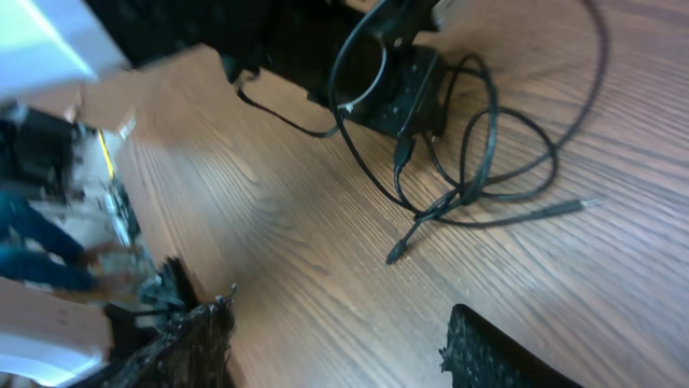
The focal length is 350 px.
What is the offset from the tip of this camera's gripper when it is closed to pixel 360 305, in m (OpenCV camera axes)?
(0.020, 0.085, 0.277)

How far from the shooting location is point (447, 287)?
325 mm

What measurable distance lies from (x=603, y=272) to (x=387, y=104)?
0.21 m

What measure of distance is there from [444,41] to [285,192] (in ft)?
0.88

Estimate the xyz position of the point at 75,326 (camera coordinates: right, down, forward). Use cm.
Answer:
(-25.2, 12.7, 32.9)

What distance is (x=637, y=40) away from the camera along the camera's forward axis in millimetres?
283

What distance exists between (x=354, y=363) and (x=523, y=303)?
177 mm

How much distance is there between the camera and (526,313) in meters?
0.28

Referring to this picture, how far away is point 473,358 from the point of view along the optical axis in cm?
7.8

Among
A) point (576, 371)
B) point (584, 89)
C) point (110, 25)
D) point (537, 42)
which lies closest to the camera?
point (110, 25)

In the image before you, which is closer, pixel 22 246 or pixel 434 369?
pixel 434 369

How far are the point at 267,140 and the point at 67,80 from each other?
360 millimetres

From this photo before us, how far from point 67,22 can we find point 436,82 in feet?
0.69

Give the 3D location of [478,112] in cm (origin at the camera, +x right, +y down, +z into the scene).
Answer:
(13.6, -7.9, 34.5)

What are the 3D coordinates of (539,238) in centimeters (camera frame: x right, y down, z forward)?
(16.7, 3.9, 29.2)

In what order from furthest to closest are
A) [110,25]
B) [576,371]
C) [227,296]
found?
[227,296]
[576,371]
[110,25]

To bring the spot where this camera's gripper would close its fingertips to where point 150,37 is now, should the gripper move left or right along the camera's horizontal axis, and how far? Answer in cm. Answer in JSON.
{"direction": "left", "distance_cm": 8.3}

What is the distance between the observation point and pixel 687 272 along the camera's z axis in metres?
0.24

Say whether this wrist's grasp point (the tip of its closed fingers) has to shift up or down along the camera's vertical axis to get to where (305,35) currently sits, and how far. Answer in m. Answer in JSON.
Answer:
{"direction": "up", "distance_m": 0.122}

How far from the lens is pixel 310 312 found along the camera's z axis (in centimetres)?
40.6

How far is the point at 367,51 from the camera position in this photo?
226mm

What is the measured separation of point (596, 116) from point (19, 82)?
0.38 metres

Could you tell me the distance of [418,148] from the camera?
1.230ft

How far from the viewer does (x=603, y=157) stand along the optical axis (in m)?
0.28

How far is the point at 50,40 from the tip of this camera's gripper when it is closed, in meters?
0.16

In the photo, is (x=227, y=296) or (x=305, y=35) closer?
(x=305, y=35)

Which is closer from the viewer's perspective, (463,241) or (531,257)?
(531,257)
